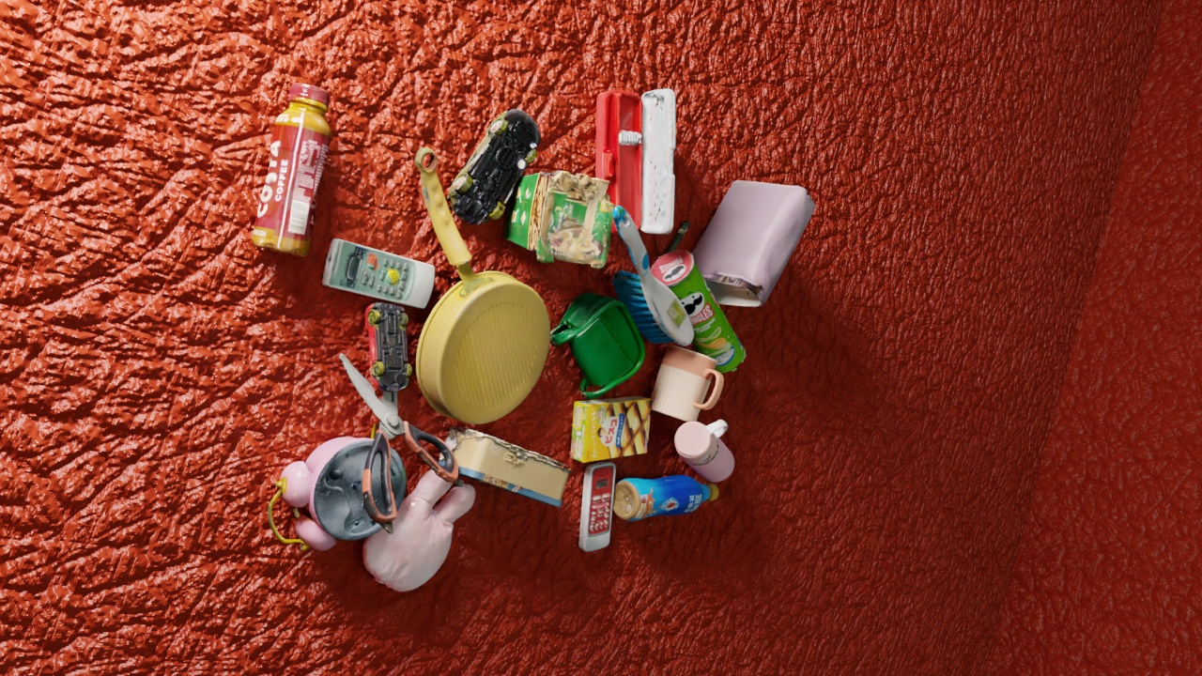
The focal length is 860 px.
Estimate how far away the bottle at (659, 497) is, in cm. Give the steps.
Edge pixels: (612, 500), (718, 493)
Real span across the view ≈ 17.2 cm
Span in pixels = √((718 − 612)² + (500 − 493)²) = 106 px
Depth = focal length × real span / span in pixels = 860 × 17.2 / 106 = 139.5 cm
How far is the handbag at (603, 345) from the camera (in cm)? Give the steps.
Edge pixels: (576, 297), (624, 382)
Real span across the view ≈ 13.9 cm
Span in pixels = √((624 − 576)² + (382 − 297)²) = 98 px
Depth = focal length × real span / span in pixels = 860 × 13.9 / 98 = 122.0 cm
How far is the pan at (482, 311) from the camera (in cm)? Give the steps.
Edge pixels: (433, 151), (431, 407)
Real span across the view ≈ 31.6 cm
Span in pixels = √((433 − 431)² + (407 − 151)²) = 256 px
Depth = focal length × real span / span in pixels = 860 × 31.6 / 256 = 106.2 cm
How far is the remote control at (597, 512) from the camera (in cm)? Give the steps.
Edge pixels: (600, 462), (592, 551)
Real span across the view ≈ 13.6 cm
Span in pixels = √((600 − 592)² + (551 − 462)²) = 89 px
Depth = focal length × real span / span in pixels = 860 × 13.6 / 89 = 131.4 cm
